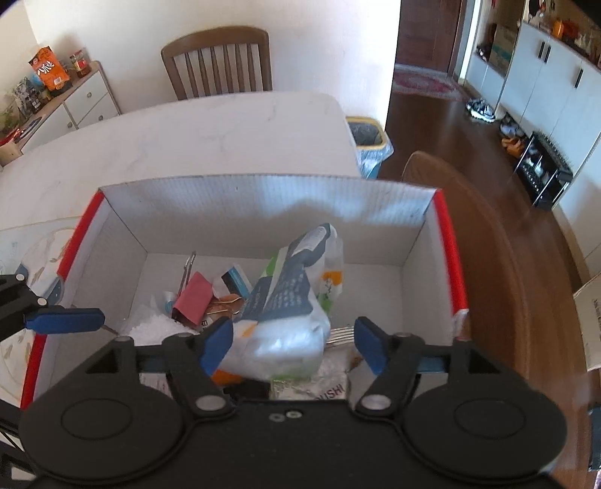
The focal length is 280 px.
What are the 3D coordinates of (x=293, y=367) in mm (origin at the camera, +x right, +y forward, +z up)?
(-1, 150, -62)

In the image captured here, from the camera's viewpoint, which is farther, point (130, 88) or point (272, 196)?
point (130, 88)

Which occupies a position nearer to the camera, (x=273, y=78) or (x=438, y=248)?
(x=438, y=248)

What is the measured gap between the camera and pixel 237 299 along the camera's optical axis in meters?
0.233

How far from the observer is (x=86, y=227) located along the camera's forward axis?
18.7cm

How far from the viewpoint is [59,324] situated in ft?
0.403

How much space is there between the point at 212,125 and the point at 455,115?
6.977 feet

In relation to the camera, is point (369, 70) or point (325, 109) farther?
point (369, 70)

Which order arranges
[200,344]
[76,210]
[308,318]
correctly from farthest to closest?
[76,210], [308,318], [200,344]

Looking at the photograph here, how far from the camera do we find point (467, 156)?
58.26 inches

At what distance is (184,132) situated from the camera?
1.354ft

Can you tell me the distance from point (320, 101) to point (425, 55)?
2.651 metres

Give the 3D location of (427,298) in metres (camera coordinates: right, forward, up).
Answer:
(0.092, 0.177, -0.029)

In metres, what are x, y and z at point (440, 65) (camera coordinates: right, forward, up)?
(1.483, 2.070, 1.949)

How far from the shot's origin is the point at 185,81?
953 millimetres

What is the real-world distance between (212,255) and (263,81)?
0.917 m

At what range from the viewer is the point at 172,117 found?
0.445 m

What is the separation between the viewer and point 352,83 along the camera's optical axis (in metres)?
1.005

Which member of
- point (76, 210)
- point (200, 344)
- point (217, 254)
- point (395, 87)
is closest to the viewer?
point (200, 344)

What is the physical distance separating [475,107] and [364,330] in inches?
98.06

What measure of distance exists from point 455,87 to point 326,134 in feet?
8.573

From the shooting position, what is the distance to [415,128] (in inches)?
64.15

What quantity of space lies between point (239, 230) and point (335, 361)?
133 millimetres
